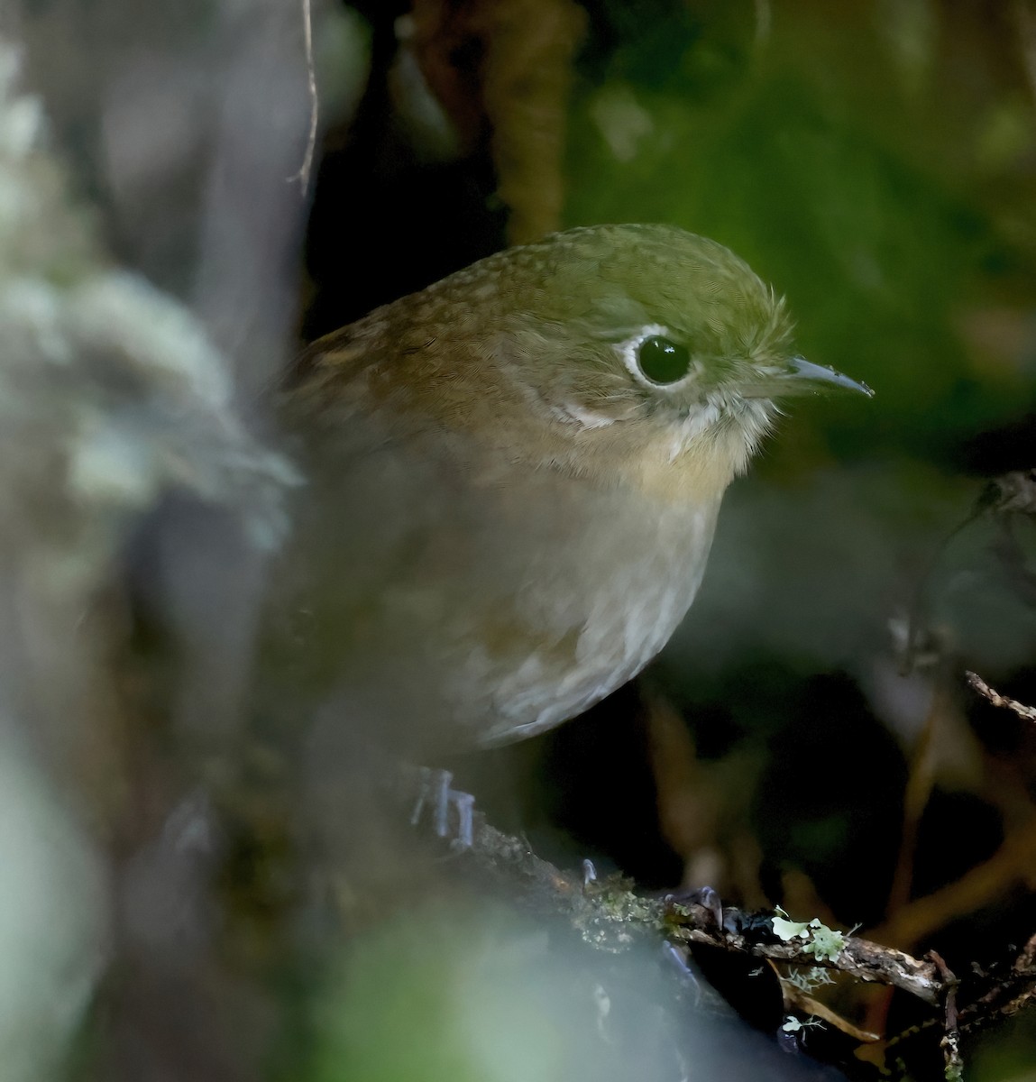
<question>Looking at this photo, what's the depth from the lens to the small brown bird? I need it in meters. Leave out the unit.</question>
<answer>0.271</answer>
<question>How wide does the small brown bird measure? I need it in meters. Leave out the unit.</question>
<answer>0.074</answer>
